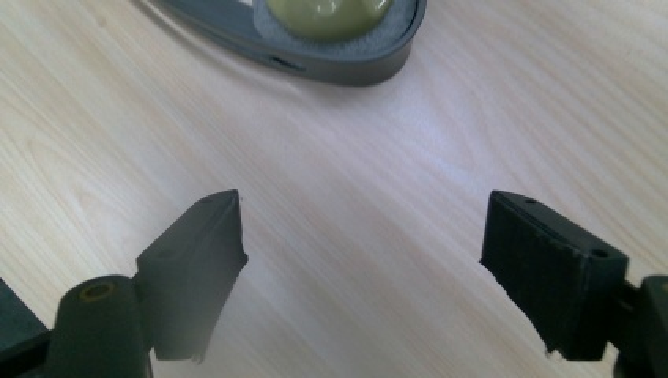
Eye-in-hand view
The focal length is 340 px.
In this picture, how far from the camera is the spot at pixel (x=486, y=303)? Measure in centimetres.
18.4 cm.
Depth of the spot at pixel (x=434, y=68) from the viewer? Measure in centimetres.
18.2 cm.
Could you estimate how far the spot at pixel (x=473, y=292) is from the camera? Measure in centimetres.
18.4 cm.
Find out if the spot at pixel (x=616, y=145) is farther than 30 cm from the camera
No.
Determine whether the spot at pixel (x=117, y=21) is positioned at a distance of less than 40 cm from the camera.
Yes.
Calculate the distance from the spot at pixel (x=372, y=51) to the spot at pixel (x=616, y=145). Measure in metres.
0.137 m.
